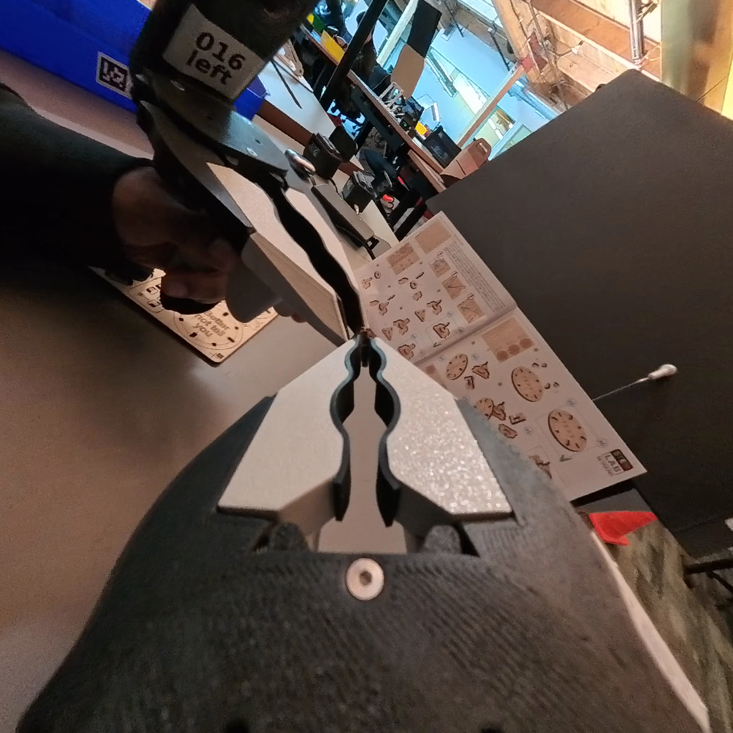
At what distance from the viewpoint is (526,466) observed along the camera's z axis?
73 mm

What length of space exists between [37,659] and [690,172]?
23.24 inches

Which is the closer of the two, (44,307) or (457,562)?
(457,562)

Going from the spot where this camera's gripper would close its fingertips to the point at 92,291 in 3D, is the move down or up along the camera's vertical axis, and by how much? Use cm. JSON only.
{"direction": "up", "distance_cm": 3.8}

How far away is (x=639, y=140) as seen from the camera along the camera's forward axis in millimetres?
348

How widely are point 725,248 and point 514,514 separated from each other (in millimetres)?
400

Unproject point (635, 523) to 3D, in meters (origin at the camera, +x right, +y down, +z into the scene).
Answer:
(1.851, 1.080, 2.114)

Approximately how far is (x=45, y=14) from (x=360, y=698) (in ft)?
1.72

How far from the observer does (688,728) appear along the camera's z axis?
0.04m

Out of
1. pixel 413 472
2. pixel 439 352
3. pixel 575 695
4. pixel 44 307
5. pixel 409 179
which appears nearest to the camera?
pixel 575 695

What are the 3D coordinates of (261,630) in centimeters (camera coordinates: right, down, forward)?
(-1.5, 3.8, 4.4)

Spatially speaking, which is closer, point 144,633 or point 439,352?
point 144,633

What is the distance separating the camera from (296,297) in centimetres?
14.1

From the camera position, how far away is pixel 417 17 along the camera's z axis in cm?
212.4

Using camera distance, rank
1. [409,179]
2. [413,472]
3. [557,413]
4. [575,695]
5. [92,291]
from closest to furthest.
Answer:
[575,695]
[413,472]
[92,291]
[557,413]
[409,179]

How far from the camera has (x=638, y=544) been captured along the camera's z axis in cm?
257.2

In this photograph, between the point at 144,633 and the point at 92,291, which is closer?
the point at 144,633

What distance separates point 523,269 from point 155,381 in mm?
376

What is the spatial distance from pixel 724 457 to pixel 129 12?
0.66 m

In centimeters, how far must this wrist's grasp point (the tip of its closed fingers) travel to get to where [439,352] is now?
21.6

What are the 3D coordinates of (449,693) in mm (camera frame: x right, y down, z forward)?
(11, 42, 39)

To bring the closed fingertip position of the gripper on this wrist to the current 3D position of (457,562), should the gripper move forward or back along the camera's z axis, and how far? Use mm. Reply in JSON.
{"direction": "back", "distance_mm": 101}

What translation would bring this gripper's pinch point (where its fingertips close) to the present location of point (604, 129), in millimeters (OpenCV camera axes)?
(285, -269, 216)

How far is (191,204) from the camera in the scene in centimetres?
15.6

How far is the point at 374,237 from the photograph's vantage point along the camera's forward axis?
0.60 metres

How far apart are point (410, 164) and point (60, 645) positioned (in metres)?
2.86

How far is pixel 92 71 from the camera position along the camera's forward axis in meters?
0.32
